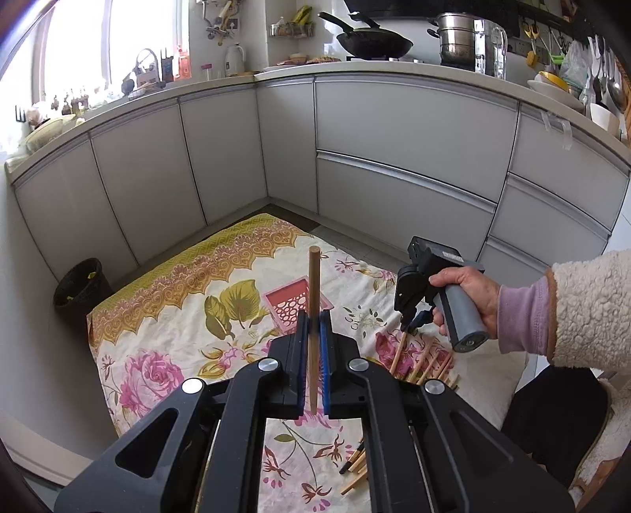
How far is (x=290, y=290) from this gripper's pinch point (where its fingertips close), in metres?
0.234

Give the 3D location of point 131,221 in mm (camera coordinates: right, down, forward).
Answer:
(-767, -151, 797)

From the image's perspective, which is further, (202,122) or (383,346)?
(202,122)

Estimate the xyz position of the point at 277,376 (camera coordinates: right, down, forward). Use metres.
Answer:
(-0.013, 0.041, 0.076)

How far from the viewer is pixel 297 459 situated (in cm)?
23.8

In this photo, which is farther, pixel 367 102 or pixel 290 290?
pixel 367 102

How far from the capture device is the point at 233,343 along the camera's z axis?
38.6cm

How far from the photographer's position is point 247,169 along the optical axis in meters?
1.162

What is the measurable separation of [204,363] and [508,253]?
869 millimetres

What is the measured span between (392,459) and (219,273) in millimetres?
535

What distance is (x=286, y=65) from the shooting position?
1083 mm

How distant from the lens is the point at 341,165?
0.909 metres

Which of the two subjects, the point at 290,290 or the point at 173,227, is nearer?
the point at 290,290

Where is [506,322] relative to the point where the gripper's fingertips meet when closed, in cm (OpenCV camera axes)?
(20.4, 3.4, 6.3)

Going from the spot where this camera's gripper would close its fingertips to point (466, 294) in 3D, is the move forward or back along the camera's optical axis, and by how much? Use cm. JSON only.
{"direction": "forward", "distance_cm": 9.6}

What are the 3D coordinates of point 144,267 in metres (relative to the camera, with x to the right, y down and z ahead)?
(-0.790, 0.042, 0.921)

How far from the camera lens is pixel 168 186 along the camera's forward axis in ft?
2.867

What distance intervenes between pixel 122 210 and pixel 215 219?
0.496 m

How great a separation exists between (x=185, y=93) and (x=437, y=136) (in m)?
0.958

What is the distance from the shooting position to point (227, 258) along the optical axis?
559 mm

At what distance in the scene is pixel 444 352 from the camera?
348mm

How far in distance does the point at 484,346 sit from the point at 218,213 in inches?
47.32

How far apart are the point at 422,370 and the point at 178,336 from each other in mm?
432

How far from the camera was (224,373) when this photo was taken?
1.120 feet

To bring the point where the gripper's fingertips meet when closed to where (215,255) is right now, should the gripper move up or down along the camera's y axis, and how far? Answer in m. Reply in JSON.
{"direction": "up", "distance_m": 0.041}

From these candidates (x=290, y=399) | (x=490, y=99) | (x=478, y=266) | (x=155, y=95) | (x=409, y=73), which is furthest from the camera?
(x=155, y=95)

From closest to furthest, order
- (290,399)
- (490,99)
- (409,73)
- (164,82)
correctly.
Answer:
(290,399), (490,99), (409,73), (164,82)
